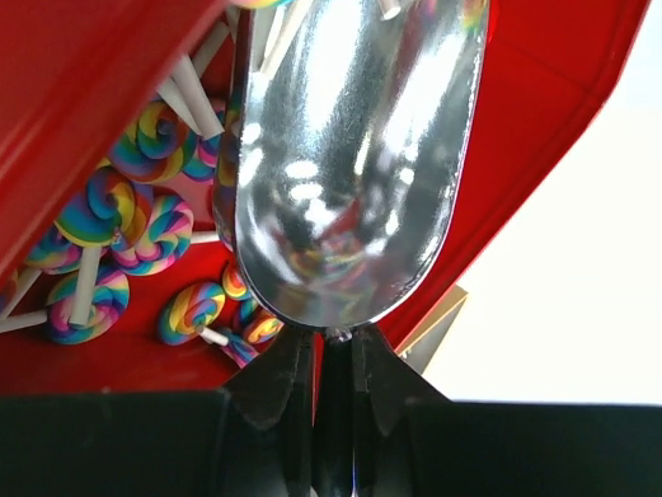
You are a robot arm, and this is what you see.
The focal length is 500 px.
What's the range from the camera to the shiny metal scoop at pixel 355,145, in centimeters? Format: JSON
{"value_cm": 12.1}
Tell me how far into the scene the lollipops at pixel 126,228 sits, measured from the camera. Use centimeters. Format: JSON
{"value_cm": 13.3}
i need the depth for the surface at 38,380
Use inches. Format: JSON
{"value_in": 5.5}
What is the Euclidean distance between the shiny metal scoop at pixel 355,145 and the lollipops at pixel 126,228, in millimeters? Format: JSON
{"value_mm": 64}
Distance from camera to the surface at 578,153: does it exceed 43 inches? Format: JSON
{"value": false}
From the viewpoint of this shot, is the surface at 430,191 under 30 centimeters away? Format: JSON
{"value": true}
